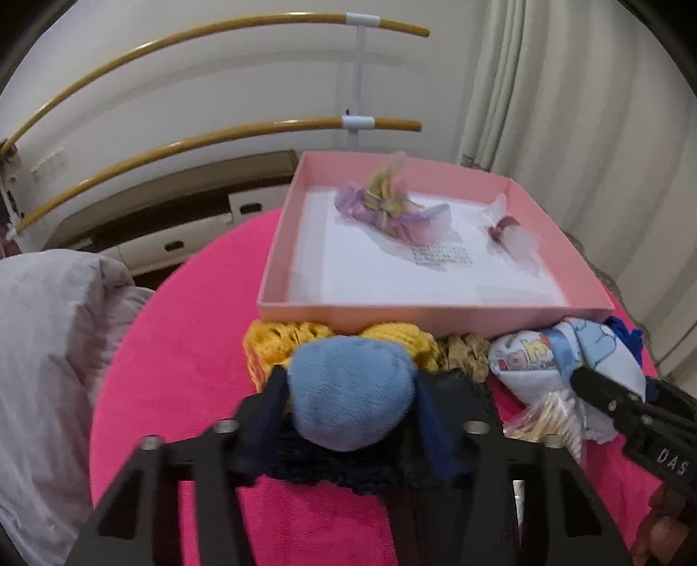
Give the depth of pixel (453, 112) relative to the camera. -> approximately 136.7cm
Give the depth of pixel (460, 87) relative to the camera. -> approximately 124.2cm
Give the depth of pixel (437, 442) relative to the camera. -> approximately 6.9cm
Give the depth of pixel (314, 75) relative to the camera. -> approximately 105.8cm
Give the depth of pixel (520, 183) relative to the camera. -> approximately 106.8cm
